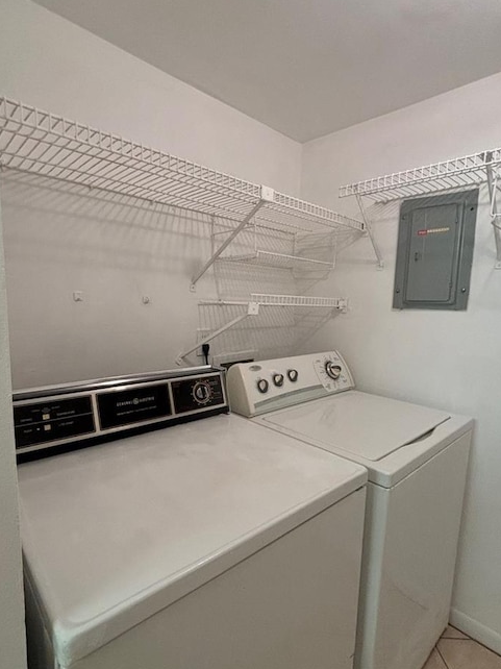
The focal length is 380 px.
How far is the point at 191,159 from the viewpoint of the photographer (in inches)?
65.7

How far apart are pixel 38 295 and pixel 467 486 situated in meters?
1.91

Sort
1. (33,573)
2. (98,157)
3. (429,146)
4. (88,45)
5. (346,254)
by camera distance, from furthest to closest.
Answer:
(346,254)
(429,146)
(88,45)
(98,157)
(33,573)

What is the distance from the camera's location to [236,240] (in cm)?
191

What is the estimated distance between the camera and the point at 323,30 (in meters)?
1.34

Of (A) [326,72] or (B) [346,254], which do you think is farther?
(B) [346,254]

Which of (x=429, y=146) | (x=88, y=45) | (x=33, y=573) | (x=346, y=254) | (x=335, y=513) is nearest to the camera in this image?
(x=33, y=573)

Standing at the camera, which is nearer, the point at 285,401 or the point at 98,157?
the point at 98,157

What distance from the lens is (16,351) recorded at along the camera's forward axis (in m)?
1.26

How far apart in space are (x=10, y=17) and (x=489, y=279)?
6.31ft

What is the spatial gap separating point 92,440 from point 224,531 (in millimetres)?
589

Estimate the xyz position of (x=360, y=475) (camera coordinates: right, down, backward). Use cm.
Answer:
(30, 39, -102)

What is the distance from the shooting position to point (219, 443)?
1.21 m

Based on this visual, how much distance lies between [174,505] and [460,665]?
162 cm

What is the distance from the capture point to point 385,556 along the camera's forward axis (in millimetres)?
1083

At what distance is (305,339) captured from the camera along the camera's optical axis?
2.25 m

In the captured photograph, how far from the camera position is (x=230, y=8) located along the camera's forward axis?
125 cm

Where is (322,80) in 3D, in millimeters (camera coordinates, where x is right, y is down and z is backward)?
(301, -1061, -1631)

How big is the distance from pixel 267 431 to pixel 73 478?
643 millimetres

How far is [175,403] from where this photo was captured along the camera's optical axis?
53.9 inches

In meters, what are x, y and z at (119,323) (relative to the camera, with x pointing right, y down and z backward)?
(-0.53, -0.04, -1.51)

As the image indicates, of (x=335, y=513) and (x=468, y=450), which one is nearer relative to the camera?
(x=335, y=513)

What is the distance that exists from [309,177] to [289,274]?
56 cm
